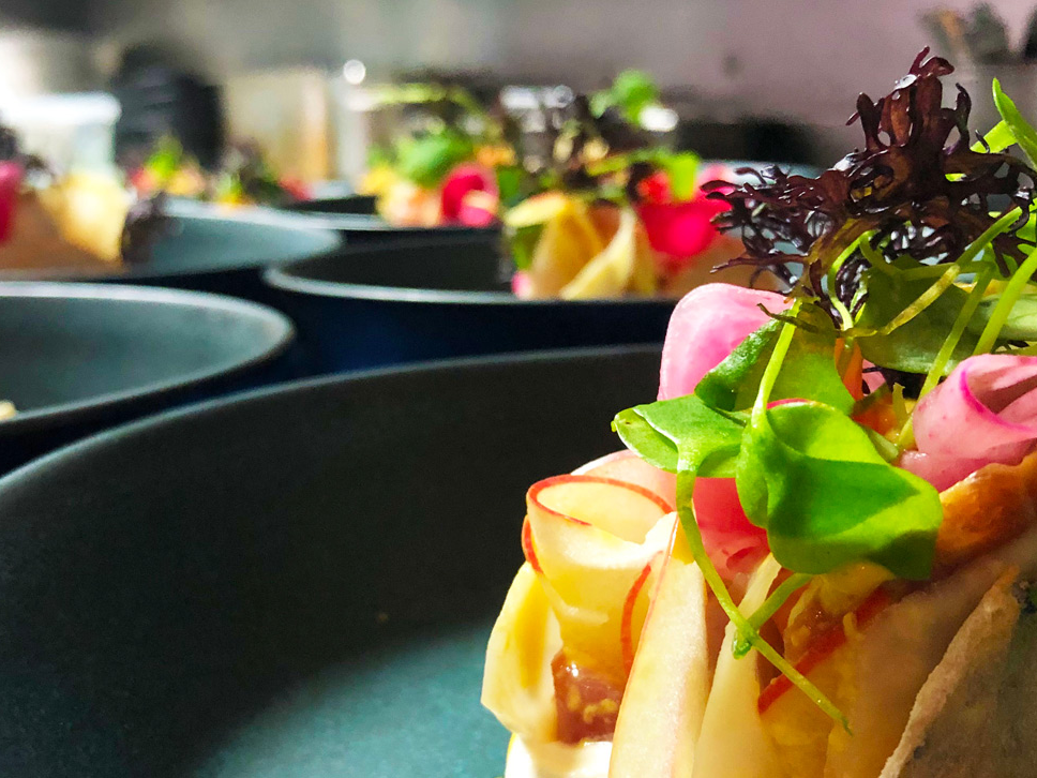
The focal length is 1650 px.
Which sits in front relative to the camera, the dark teal ceramic bowl near [200, 253] or the green leaf garnish near [833, 494]?
Answer: The green leaf garnish is nearer.
What size is the green leaf garnish near [833, 494] along its longest edge, in cm?
Answer: 2.9 cm.
